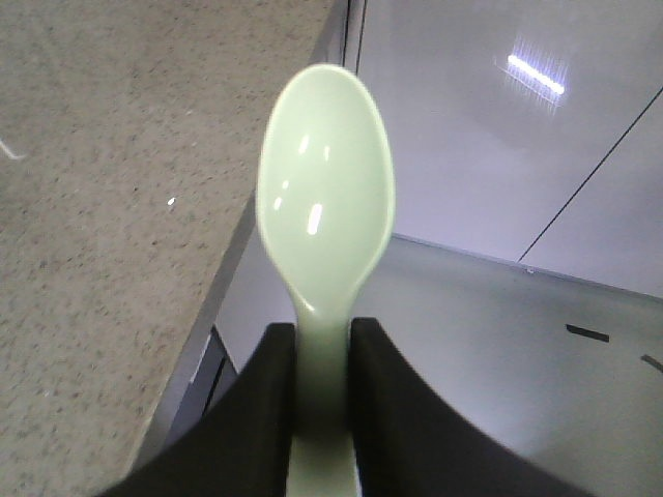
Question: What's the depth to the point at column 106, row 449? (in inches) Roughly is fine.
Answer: 11 inches.

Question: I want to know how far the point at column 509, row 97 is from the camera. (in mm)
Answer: 723 millimetres.

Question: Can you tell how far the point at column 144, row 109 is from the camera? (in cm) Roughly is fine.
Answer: 42 centimetres.

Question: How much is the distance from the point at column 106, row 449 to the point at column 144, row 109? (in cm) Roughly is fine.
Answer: 26 centimetres.

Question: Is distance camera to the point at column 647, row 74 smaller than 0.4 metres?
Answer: No.

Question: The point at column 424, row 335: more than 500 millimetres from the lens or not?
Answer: Yes.

